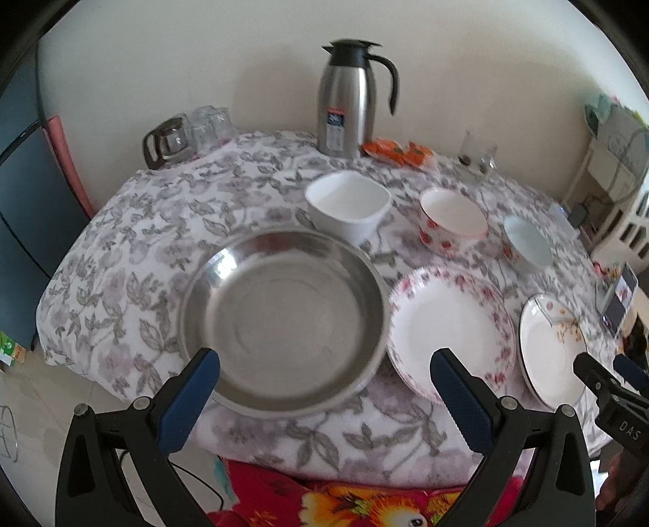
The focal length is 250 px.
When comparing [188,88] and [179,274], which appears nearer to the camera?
[179,274]

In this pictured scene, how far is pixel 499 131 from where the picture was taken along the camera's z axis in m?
0.466

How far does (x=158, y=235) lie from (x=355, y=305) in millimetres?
352

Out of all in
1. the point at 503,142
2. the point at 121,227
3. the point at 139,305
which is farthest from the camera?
the point at 503,142

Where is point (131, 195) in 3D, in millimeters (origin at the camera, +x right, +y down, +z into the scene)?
(-468, -203, 448)

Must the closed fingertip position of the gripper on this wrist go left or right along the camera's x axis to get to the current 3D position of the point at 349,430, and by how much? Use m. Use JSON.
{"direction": "right", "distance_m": 0.026}

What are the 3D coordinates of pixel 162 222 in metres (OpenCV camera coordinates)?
(-0.297, -0.105, 0.383)

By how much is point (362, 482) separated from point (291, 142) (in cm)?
67.0

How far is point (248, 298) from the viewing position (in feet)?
0.985

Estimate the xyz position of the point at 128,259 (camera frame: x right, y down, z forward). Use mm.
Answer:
(-337, -33, 332)

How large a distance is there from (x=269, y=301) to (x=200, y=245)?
0.156 m

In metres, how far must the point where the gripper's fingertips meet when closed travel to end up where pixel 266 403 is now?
0.132

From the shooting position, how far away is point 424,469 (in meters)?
0.182

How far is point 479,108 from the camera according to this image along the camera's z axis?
0.440 metres

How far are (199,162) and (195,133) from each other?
0.247ft

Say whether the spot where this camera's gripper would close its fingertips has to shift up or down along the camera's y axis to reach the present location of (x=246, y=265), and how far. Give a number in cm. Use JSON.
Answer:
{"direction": "up", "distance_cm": 5.3}

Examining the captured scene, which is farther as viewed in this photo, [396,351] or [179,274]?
[179,274]

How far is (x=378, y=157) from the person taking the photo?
492mm

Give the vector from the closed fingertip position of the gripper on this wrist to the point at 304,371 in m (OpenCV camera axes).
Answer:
(-0.019, 0.063, 0.119)

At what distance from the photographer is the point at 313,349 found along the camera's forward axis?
265 millimetres

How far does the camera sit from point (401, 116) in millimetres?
527

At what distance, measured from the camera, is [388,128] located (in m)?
0.563

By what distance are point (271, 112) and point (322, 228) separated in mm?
490

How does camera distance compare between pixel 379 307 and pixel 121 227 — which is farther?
pixel 121 227

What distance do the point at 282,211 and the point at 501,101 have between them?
64.5cm

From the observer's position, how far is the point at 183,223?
378 millimetres

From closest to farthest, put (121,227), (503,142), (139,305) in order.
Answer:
(139,305), (121,227), (503,142)
